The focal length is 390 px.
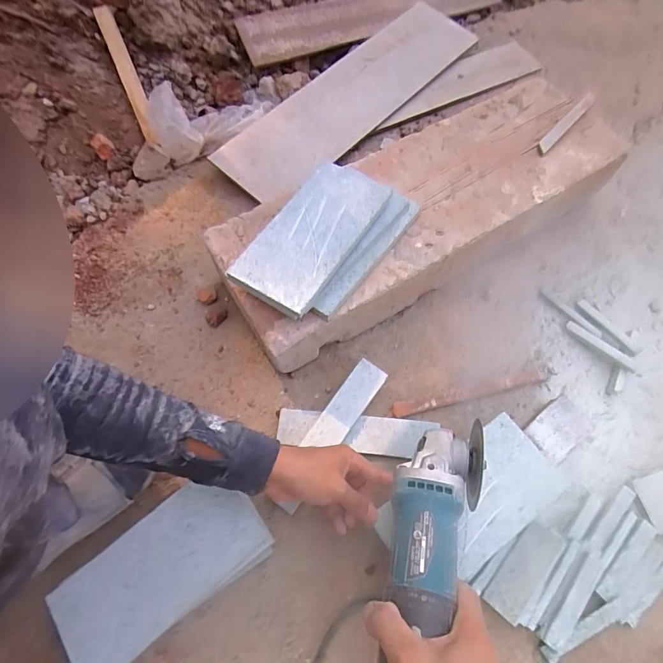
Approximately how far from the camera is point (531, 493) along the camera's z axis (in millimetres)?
423

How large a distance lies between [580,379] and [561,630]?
0.957 ft

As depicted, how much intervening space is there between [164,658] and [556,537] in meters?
0.43

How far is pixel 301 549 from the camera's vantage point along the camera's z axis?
0.45m

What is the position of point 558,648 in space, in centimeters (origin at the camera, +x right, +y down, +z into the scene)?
(22.5, 31.5, 39.1)

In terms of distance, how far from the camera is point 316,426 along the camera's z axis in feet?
1.57

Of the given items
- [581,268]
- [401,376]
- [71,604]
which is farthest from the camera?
[581,268]

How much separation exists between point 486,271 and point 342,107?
408mm

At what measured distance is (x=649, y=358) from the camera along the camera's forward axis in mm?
544

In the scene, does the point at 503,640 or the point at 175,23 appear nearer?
the point at 503,640

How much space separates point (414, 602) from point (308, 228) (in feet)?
1.22

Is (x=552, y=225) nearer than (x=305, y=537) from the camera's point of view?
No

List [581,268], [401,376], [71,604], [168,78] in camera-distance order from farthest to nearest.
[168,78] > [581,268] > [401,376] > [71,604]

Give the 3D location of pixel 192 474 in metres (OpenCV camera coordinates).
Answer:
(-0.131, 0.135, 0.371)

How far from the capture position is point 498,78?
0.79 m

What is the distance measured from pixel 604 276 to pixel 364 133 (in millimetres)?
458

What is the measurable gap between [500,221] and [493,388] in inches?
8.67

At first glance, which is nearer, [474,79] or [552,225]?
[552,225]

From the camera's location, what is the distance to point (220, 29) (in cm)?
76.2

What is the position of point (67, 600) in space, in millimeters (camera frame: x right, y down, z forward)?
(-260, 265, 388)

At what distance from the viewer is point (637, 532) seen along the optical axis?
0.44 meters

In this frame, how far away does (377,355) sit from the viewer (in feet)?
1.80

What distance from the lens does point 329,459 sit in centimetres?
40.2
